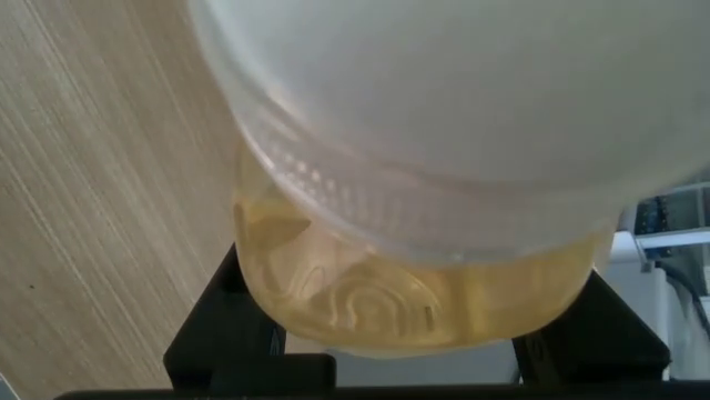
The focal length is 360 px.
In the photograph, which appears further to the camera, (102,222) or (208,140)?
(208,140)

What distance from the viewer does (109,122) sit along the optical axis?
32.2cm

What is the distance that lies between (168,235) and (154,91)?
14.2 centimetres

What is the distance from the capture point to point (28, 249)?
0.883 ft

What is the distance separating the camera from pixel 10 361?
0.25 m

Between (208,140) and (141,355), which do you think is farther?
(208,140)

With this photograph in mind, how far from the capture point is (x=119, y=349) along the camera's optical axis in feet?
0.97

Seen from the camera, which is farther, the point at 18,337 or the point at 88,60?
the point at 88,60

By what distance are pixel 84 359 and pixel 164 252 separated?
3.89 inches

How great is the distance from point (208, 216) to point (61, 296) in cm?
13.2

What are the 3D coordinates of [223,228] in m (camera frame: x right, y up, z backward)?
(-0.137, -0.031, -0.375)

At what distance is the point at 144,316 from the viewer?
312mm

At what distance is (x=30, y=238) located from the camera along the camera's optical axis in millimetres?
271

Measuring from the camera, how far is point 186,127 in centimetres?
36.9

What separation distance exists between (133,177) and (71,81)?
0.307ft

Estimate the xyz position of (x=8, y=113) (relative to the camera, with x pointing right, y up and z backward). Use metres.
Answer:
(-0.268, 0.065, -0.276)

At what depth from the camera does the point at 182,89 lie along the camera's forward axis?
14.73 inches

